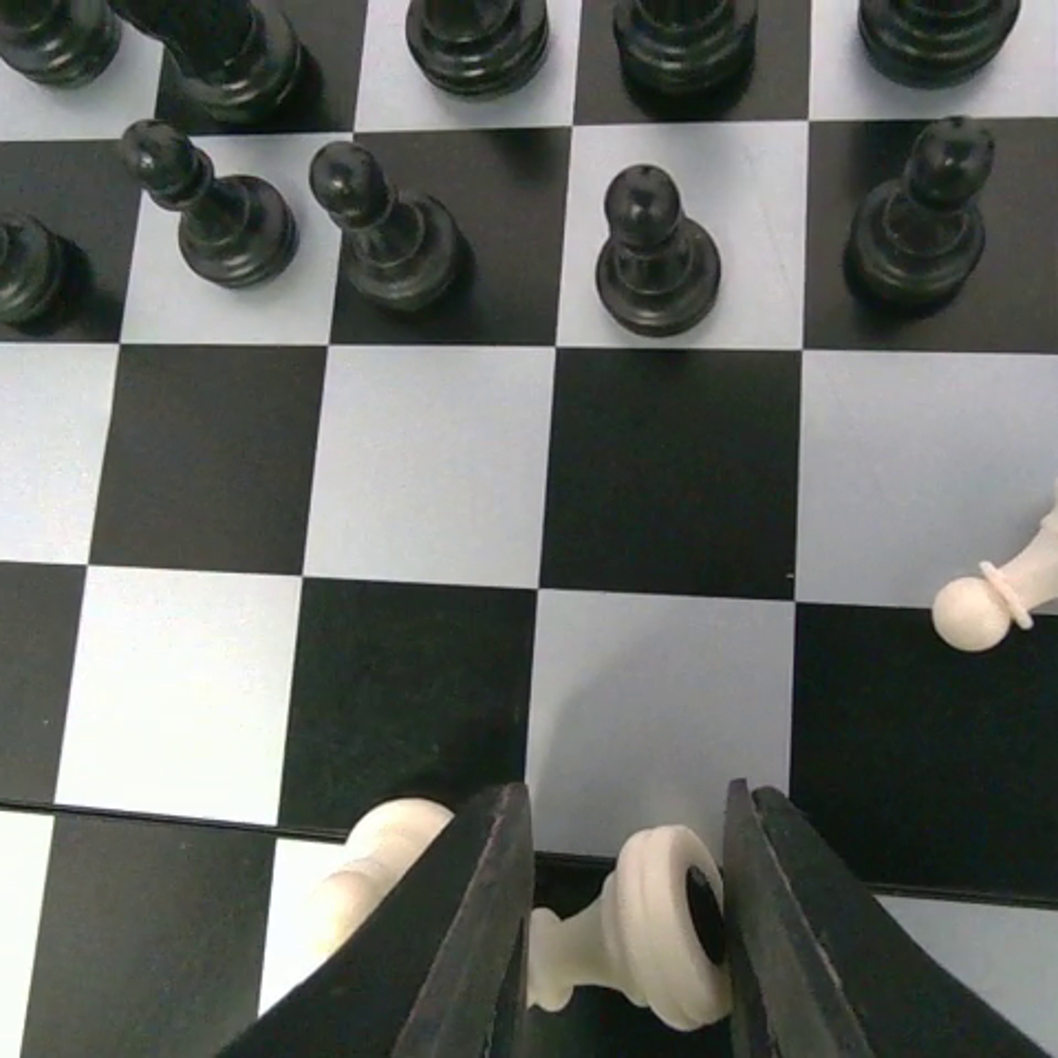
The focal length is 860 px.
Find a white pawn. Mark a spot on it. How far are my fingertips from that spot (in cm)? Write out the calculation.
Where the fingertips would meet: pixel (627, 839), depth ≈ 9.5 cm
White pawn: pixel (629, 942), depth ≈ 8.9 cm
Ahead = object depth - fingertip depth = 8.9 - 9.5 = -0.6 cm
Right of the fingertips ≈ 0.0 cm
Down from the fingertips ≈ 0.8 cm
Total distance = √(ahead² + right² + down²) = √((-0.6)² + 0.0² + 0.8²) = 1.0 cm
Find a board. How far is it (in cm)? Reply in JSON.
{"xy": [276, 560], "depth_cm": 11.3}
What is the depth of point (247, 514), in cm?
11.5
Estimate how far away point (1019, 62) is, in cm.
11.0
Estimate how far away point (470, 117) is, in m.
0.119
